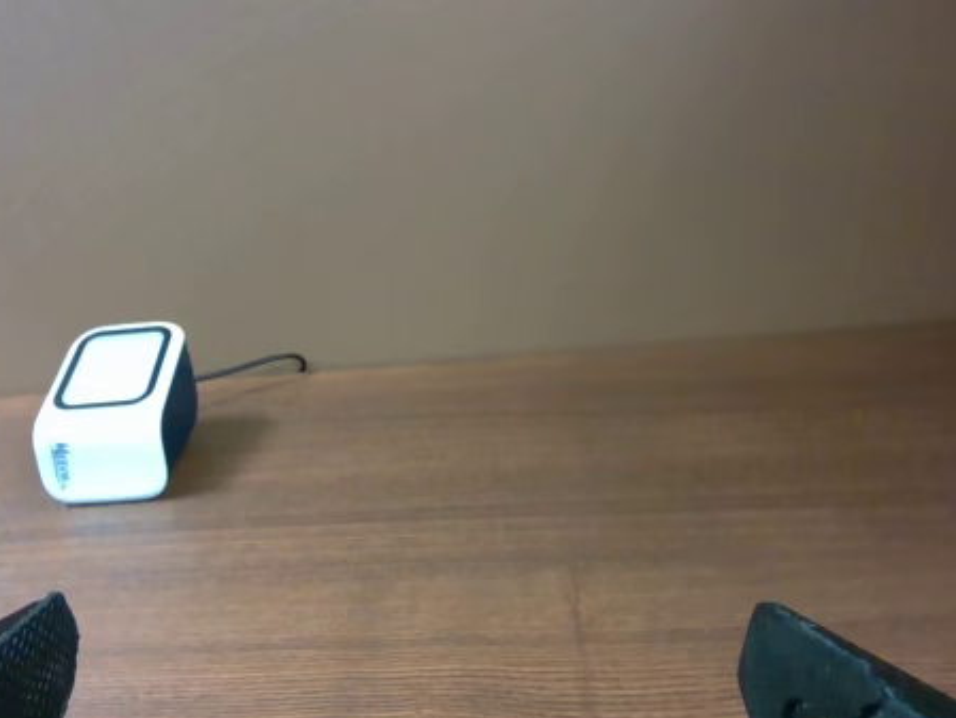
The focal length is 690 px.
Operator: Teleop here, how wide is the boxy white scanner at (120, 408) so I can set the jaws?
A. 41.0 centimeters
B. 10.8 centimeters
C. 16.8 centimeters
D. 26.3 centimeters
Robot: B
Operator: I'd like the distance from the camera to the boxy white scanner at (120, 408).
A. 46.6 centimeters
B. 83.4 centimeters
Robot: A
